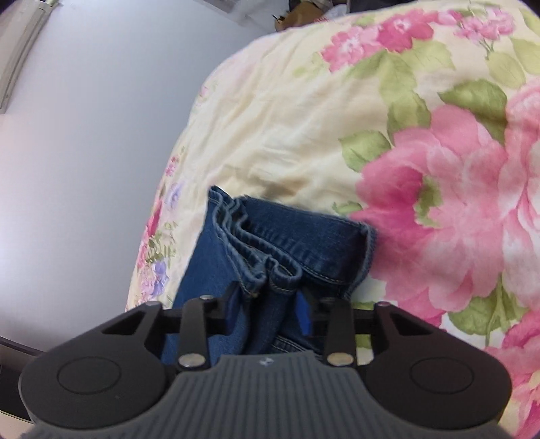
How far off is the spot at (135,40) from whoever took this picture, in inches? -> Approx. 46.7 in.
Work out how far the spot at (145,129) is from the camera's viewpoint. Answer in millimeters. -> Approx. 1491 mm.
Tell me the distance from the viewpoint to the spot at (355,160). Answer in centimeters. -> Approx. 19.4 cm.
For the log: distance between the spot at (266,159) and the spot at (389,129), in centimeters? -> Approx. 15.7 cm.
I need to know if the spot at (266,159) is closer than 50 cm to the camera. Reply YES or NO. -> YES.
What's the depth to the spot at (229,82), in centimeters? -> Approx. 47.2 cm.
